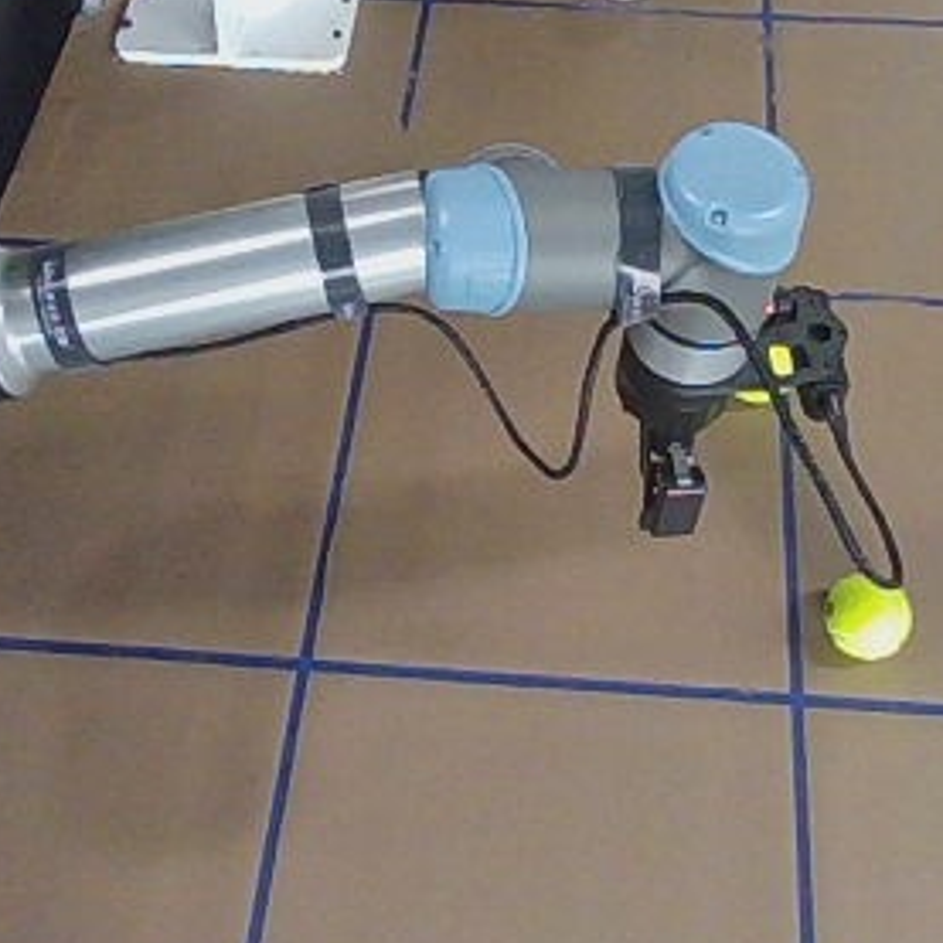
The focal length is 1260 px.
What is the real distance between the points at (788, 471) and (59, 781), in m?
0.649
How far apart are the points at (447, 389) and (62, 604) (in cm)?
37.6
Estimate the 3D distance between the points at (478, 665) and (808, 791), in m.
0.274
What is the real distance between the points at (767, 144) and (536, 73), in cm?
80.3
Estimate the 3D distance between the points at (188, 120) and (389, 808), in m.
0.762
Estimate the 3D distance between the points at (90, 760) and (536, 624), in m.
0.363
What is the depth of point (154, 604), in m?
1.053
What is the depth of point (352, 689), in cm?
100.9
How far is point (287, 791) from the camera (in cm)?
96.4
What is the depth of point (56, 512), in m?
1.098
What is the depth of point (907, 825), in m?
0.951
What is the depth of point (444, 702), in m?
1.003
